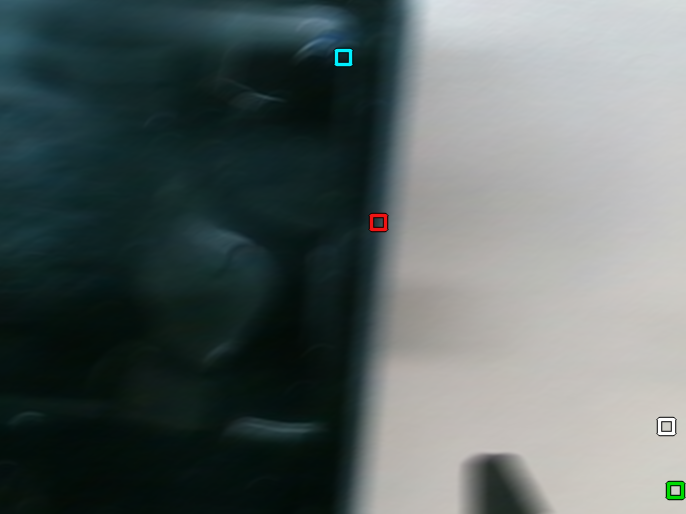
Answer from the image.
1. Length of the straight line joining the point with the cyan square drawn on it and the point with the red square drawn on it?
~3.8 in
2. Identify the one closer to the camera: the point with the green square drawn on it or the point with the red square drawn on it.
The point with the red square drawn on it
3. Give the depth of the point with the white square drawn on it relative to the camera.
~11.7 in
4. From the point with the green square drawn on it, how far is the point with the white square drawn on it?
~1.2 in
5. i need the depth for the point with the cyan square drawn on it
~9.9 in
